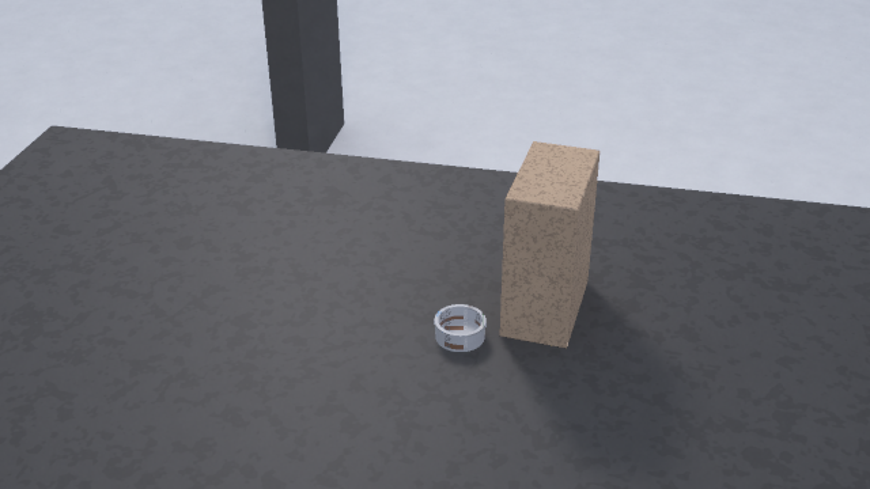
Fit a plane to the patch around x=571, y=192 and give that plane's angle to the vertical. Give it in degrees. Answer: 90
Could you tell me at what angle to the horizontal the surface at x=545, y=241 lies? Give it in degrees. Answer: 90
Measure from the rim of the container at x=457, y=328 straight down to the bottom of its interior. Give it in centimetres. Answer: 1.1
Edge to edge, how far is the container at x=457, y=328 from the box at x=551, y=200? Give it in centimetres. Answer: 1.0
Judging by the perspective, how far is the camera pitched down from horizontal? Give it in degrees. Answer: 34
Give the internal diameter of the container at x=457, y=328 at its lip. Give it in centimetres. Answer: 3.1
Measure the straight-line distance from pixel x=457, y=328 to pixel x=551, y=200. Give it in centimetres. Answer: 12.6
